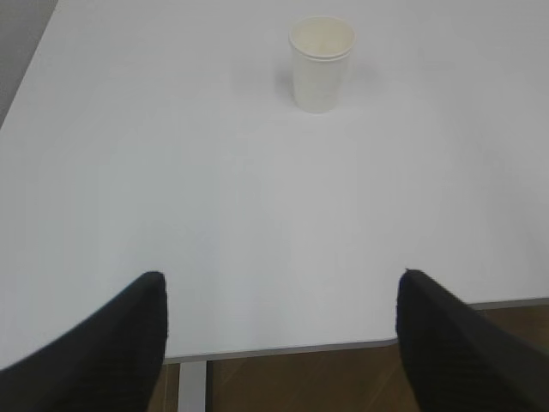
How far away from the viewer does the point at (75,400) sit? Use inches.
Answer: approx. 2.9 in
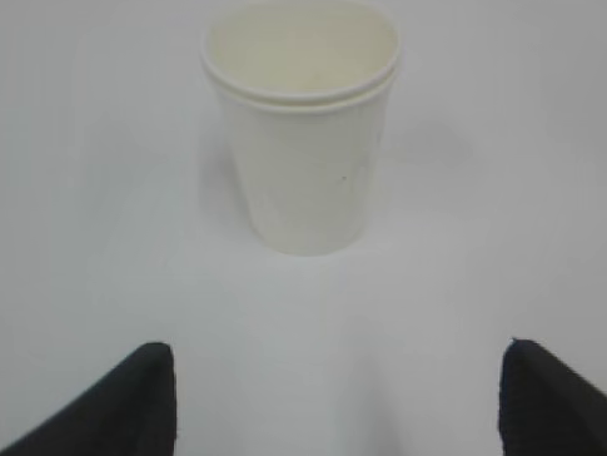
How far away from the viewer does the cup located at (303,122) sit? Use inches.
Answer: approx. 8.0 in
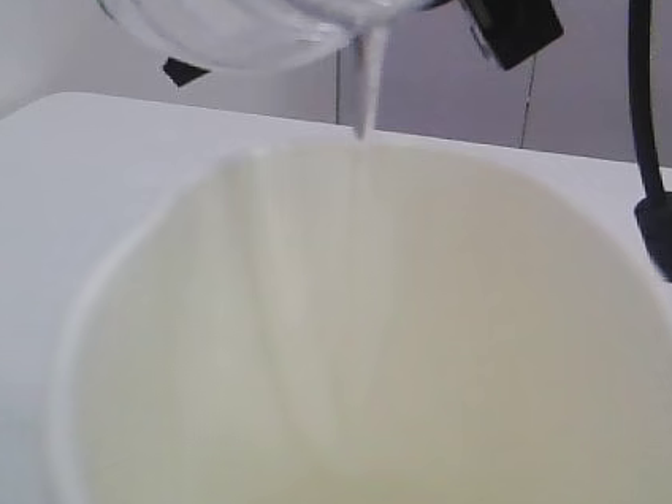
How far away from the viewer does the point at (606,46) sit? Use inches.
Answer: approx. 52.7 in
